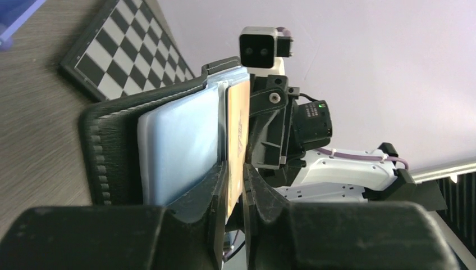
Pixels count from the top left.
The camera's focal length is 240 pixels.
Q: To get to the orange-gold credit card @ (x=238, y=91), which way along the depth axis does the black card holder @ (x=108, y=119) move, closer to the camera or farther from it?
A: farther
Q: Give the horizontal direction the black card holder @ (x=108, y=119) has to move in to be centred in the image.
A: right
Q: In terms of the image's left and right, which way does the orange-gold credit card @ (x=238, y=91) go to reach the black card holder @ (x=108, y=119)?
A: left
